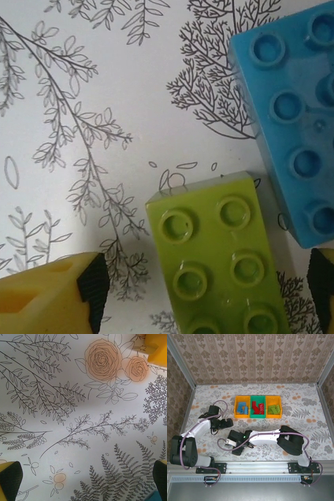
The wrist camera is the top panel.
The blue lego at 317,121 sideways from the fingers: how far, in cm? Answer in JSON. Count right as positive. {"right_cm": 3.0}
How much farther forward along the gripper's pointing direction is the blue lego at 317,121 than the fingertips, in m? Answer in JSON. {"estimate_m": 0.010}
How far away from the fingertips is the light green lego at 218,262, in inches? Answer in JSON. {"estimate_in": 0.3}
